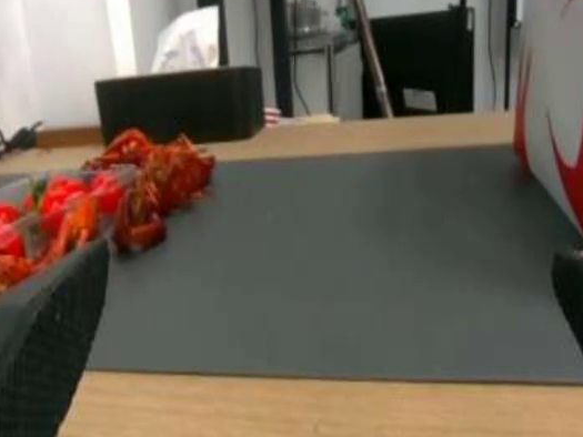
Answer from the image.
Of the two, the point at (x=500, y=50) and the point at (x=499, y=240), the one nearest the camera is the point at (x=499, y=240).
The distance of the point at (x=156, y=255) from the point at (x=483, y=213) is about 0.236 metres.
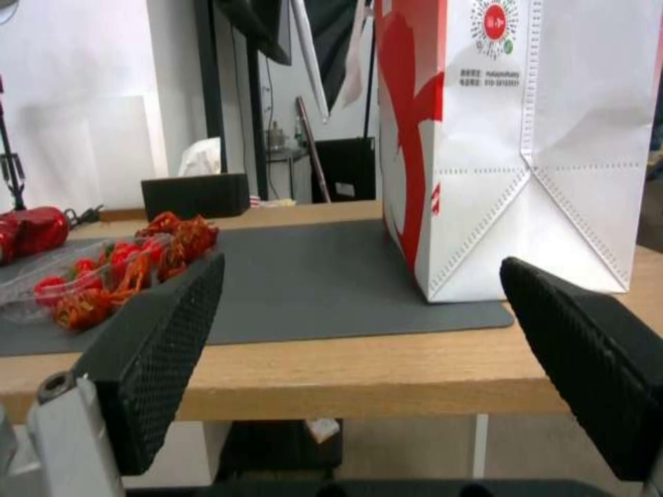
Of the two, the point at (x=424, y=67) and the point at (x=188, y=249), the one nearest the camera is the point at (x=424, y=67).
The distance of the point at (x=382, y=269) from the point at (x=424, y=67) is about 0.185 metres.
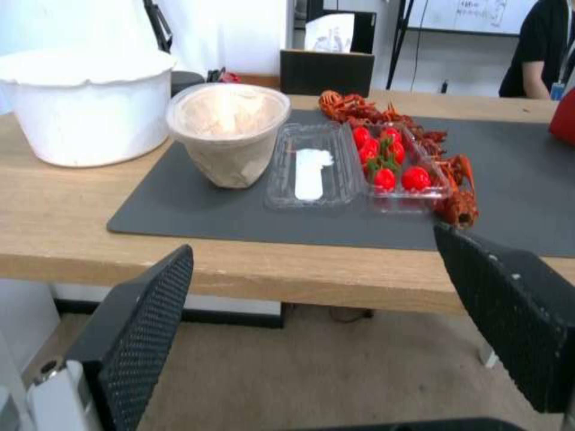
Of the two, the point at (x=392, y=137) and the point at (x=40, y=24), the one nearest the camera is the point at (x=392, y=137).
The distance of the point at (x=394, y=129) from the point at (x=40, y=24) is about 0.962 metres.
